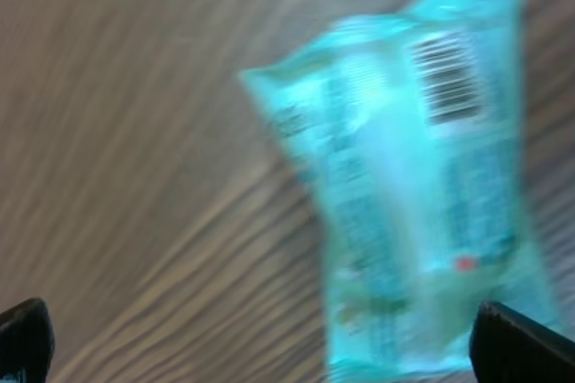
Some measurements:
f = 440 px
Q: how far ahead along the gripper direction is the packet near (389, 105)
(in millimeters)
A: About 79 mm.
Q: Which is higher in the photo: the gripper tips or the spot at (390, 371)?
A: The gripper tips.
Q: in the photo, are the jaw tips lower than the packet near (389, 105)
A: Yes.
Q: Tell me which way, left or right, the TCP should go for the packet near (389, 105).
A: Right.
